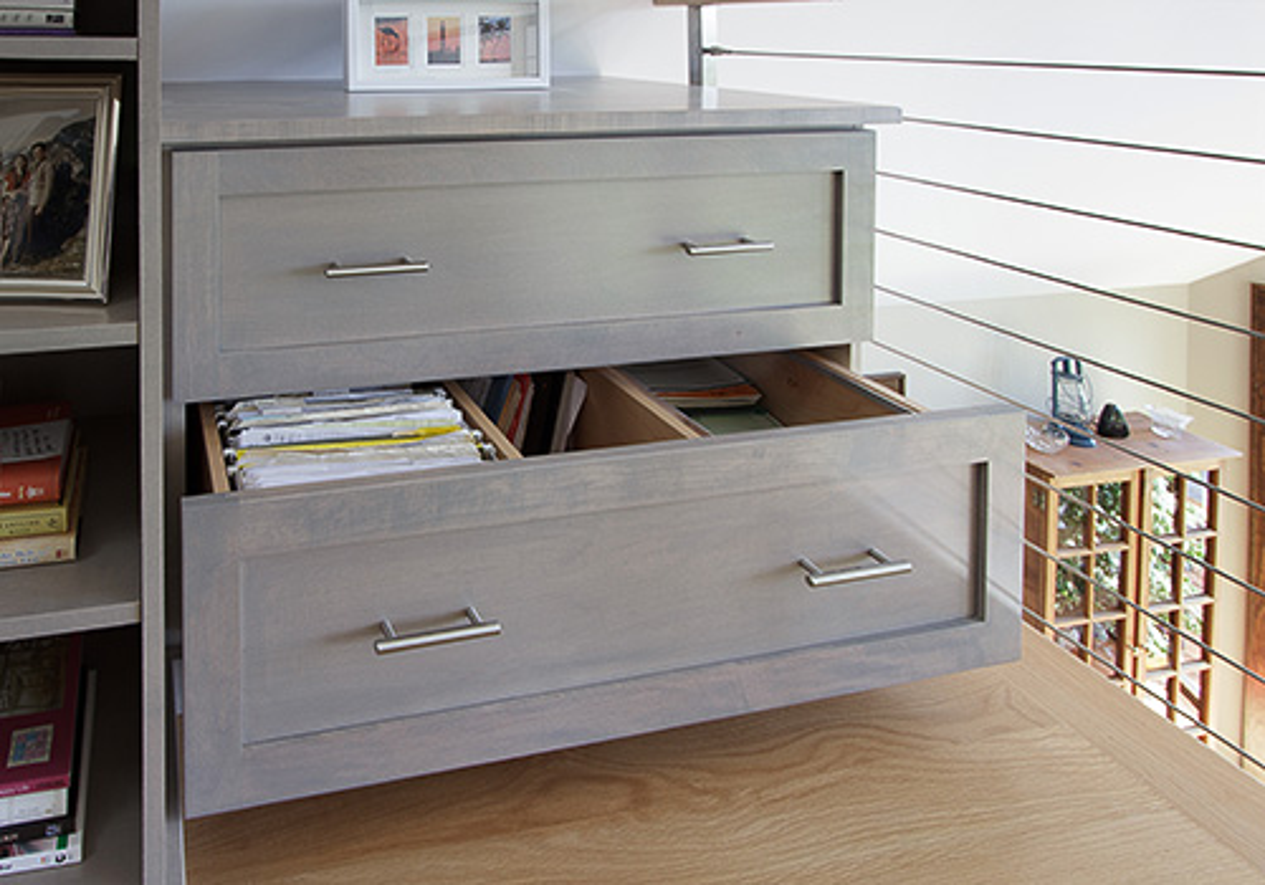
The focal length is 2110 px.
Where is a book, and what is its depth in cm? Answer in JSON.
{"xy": [697, 383], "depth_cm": 270.6}
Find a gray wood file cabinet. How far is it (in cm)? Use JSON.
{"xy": [588, 522], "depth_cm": 213.8}
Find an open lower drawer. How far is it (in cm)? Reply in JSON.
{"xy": [593, 582], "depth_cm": 215.5}
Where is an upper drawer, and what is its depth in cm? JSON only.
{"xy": [512, 256], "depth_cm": 232.3}
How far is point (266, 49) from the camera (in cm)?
291.6
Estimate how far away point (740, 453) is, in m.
2.166
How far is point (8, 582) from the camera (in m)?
2.070
